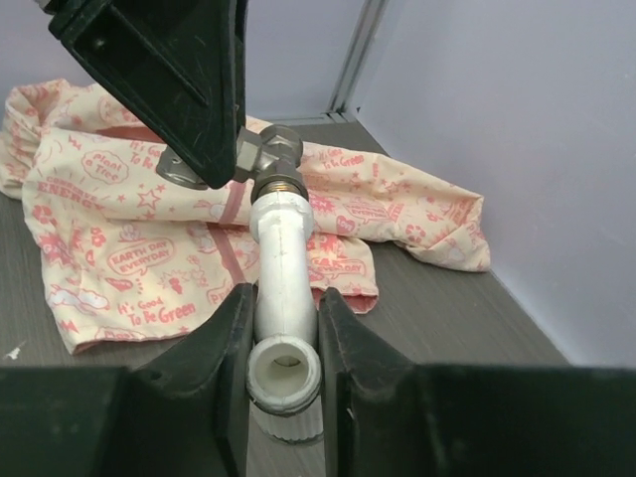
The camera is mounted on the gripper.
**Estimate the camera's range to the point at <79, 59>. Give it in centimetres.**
15 cm

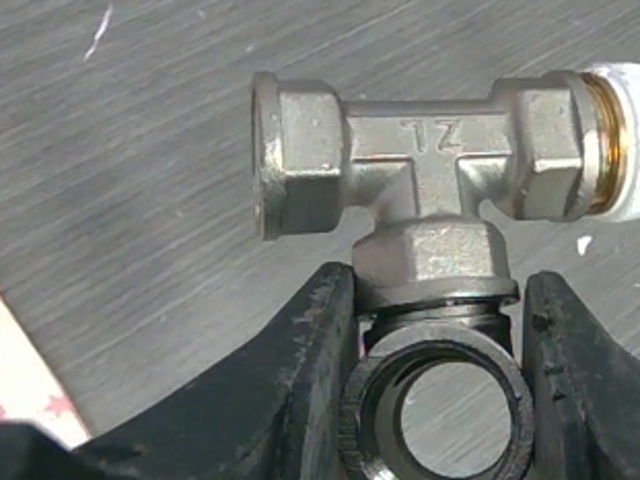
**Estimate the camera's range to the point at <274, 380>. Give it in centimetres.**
10 cm

